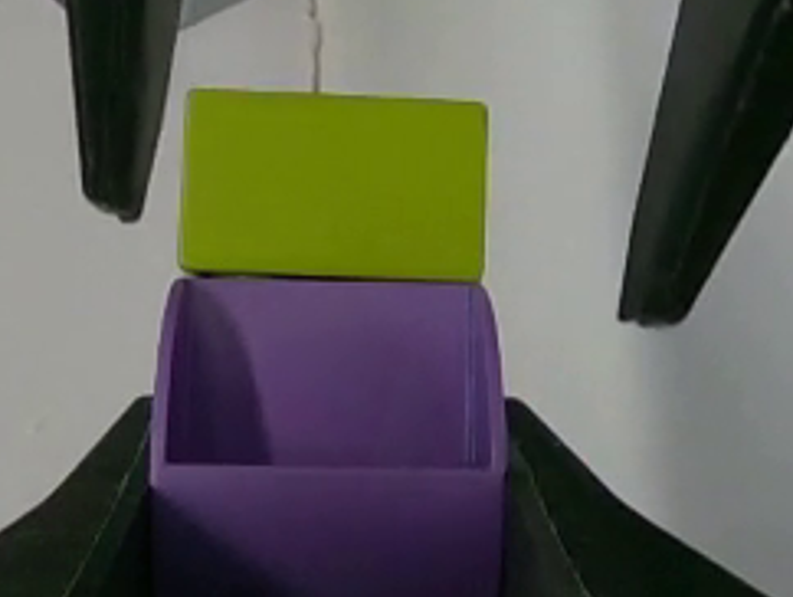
**Question:** If fog creeps into the image from the top edge, which of the yellow-green brick seen at (x=332, y=182) or the purple brick seen at (x=329, y=467) is swallowed first?
A: the yellow-green brick
B: the purple brick
**Answer:** A

**Question:** A graduated filter darkens the photo progressively toward its top edge. Which of the purple brick seen at (x=329, y=467) or the yellow-green brick seen at (x=332, y=182) gets darkened more?
A: the yellow-green brick
B: the purple brick
**Answer:** A

